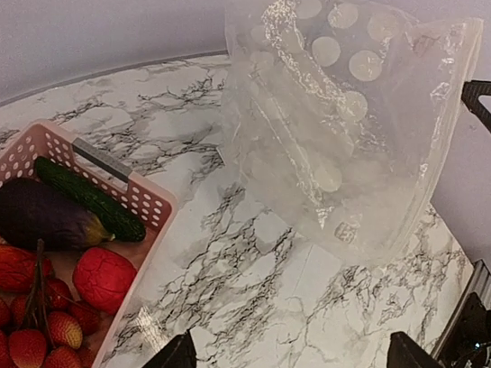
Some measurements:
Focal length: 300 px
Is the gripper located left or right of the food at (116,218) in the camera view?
right
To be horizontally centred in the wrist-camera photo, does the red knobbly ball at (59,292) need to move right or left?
right
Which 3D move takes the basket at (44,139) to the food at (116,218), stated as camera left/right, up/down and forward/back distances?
right 97 mm, then down 91 mm, then forward 23 mm
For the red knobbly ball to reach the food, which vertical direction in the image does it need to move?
up
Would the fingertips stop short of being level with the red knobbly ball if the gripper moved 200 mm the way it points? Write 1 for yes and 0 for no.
0
